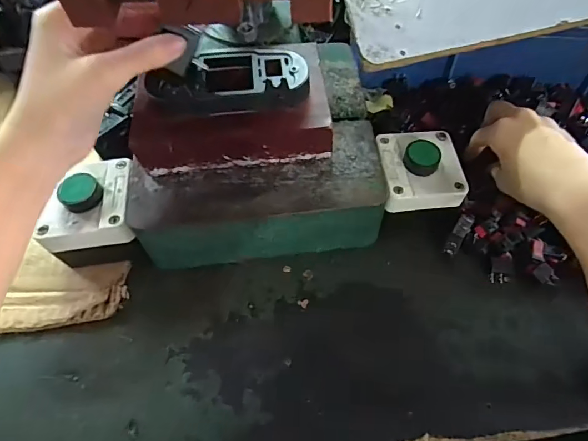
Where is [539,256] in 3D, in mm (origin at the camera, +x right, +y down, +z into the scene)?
(201, 29, 330)

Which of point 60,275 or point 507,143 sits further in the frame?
point 60,275

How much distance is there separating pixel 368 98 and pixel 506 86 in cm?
13.9

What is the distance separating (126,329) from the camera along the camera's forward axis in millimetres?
341

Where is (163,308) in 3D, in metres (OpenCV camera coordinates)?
(-0.104, 0.070, 0.349)

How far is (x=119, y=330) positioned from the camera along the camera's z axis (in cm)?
34.1

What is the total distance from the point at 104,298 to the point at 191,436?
12.7 centimetres

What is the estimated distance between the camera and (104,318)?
1.117ft

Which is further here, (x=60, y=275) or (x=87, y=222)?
(x=60, y=275)

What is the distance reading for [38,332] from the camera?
34.0 centimetres

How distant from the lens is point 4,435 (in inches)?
11.96

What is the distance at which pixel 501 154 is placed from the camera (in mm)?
323

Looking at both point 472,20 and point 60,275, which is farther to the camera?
point 60,275

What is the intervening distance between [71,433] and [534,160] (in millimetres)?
379

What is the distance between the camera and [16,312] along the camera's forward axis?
13.53 inches

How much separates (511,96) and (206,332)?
1.169 ft

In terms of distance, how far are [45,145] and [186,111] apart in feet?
0.305

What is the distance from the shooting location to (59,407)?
12.20 inches

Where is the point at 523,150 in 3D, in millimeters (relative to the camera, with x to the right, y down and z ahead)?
(174, -53, 307)

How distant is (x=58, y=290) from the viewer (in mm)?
356

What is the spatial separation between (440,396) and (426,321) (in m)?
0.055
